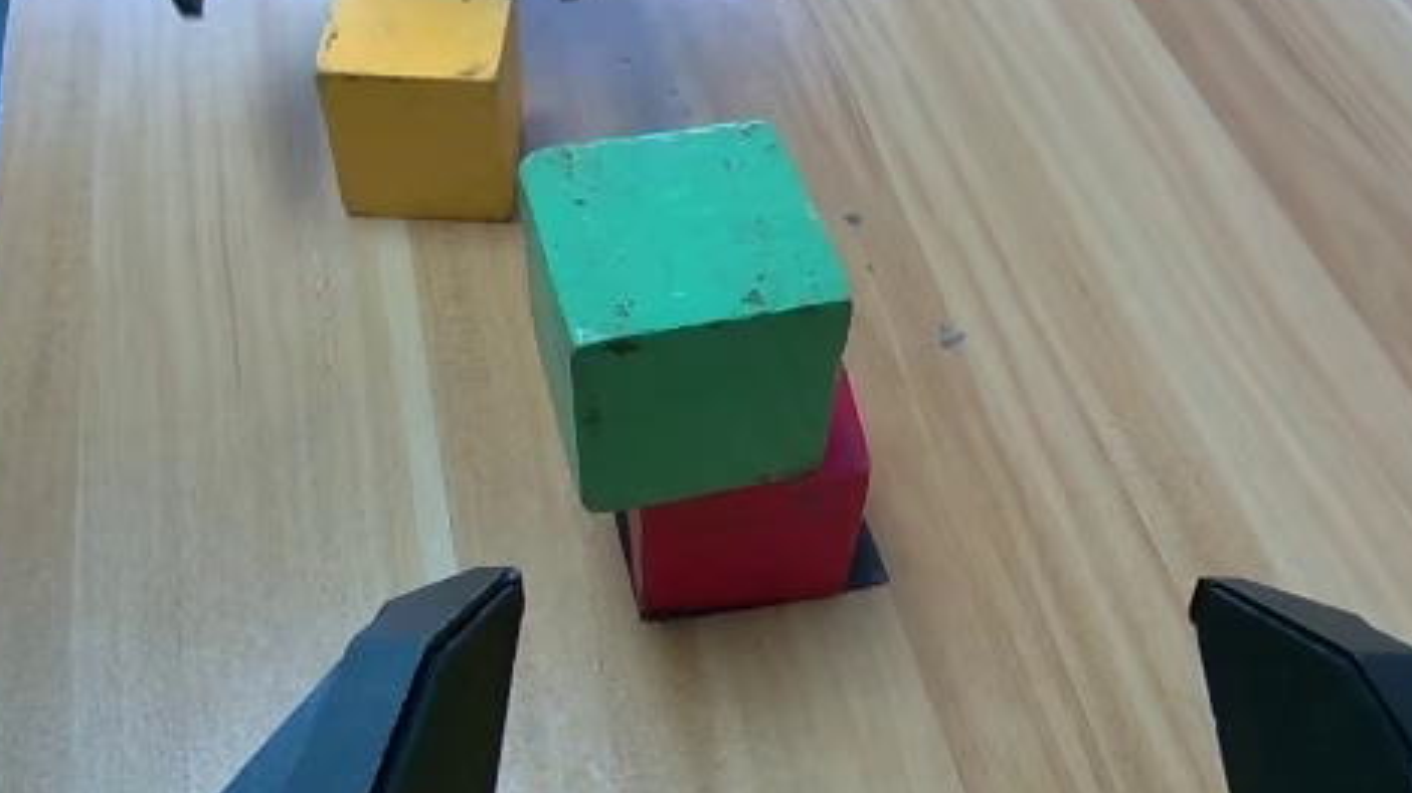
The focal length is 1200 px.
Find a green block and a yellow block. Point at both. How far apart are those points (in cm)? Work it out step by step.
Green block: pixel (686, 272), depth ≈ 16.3 cm
Yellow block: pixel (423, 43), depth ≈ 25.2 cm
Offset in the image plane ≈ 9.4 cm
Depth offset = 25.2 - 16.3 = 8.9 cm
Total distance = sqrt(offset in the image plane^2 + depth offset^2) = sqrt(9.4^2 + 8.9^2) = 12.9 cm
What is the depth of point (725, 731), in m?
0.21
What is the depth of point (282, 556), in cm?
22.5
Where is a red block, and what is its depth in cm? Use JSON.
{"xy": [758, 544], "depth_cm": 21.1}
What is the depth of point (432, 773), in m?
0.10
